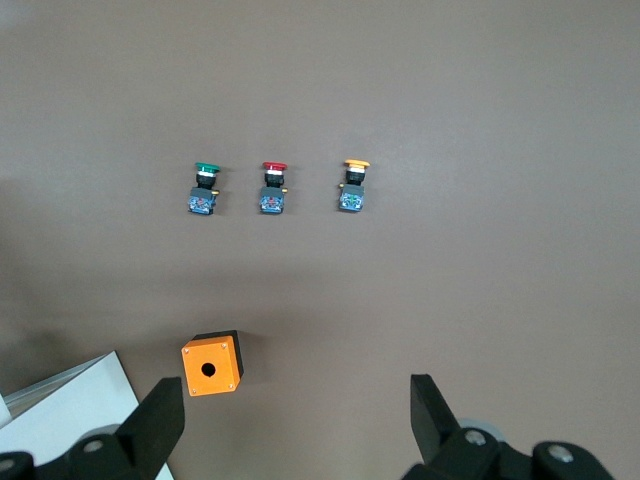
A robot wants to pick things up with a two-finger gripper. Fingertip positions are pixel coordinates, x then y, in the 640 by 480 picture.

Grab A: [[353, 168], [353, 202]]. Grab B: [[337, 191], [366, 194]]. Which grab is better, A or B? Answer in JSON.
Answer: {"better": "B", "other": "too_narrow"}

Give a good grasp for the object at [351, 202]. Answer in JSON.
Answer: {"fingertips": [[336, 183], [370, 188]]}

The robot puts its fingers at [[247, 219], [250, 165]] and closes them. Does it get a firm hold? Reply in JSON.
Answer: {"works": false, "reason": "misses"}

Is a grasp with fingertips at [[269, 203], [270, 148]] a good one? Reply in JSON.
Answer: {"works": false, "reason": "finger_hits_object"}

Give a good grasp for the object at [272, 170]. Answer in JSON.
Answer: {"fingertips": [[256, 187], [293, 188]]}

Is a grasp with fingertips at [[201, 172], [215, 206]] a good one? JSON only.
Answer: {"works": false, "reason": "too_narrow"}

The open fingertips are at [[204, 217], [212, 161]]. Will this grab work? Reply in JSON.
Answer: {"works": true}

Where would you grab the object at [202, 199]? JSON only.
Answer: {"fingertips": [[191, 185], [226, 193]]}

